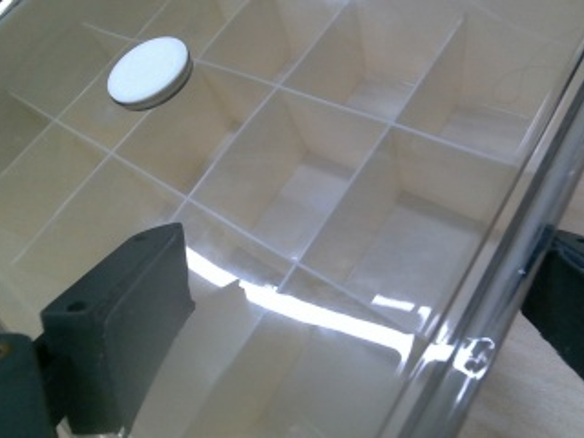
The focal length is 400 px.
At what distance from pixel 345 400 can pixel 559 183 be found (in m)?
0.11

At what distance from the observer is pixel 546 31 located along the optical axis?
0.471ft

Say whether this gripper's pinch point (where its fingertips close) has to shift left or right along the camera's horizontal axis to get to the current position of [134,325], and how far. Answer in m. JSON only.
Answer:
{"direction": "left", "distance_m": 0.044}

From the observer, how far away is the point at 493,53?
16.5 cm

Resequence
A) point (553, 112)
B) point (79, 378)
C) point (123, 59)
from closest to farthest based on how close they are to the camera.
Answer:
point (79, 378) → point (553, 112) → point (123, 59)

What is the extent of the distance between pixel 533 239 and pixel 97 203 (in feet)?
0.60

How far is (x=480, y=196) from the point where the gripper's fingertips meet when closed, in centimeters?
7.1

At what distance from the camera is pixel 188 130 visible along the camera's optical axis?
0.711ft

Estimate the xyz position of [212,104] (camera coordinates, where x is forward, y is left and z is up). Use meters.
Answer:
(0.221, 0.043, 0.063)

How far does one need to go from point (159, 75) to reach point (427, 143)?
0.10 m

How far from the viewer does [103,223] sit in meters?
0.20

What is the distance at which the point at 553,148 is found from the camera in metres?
0.09

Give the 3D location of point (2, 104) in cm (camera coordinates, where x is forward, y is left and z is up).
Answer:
(24.1, 16.8, 6.7)

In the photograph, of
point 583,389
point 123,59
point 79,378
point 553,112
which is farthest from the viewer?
point 123,59

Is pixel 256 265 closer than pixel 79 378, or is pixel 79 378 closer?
pixel 79 378

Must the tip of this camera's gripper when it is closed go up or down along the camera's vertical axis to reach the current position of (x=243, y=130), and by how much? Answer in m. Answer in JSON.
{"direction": "up", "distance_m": 0.044}

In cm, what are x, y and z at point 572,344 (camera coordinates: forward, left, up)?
(7.5, -5.6, -2.5)

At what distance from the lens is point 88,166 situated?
9.35 inches

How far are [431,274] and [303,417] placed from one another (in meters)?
0.08

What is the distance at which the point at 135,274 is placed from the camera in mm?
74

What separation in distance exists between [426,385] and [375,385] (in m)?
0.09

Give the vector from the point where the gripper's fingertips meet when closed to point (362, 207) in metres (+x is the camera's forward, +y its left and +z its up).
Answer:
(0.047, -0.012, 0.011)

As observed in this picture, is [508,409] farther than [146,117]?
No

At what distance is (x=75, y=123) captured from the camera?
0.738ft

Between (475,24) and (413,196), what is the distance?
3.01 inches

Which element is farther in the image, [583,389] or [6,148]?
[6,148]

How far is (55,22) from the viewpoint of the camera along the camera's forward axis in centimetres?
24.8
